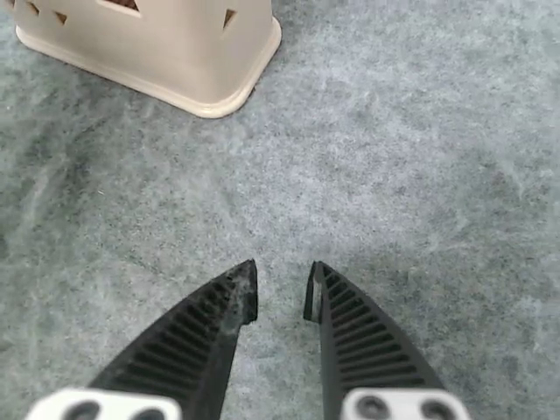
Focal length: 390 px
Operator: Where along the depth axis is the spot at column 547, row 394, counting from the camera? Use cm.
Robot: 14.6cm
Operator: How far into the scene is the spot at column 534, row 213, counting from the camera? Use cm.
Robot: 17.2cm
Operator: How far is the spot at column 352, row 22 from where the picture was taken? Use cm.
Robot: 21.7cm
